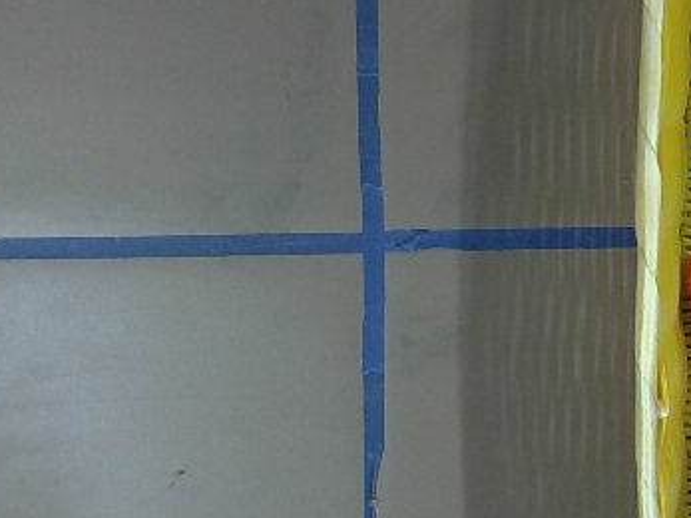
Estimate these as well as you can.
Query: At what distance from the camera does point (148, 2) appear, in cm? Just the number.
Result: 40.5
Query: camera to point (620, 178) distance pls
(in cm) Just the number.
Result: 41.1
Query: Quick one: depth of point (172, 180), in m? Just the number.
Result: 0.417
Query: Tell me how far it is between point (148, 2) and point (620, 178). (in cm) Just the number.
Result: 22.2
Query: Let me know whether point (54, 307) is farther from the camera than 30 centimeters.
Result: yes
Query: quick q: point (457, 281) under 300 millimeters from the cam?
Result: no
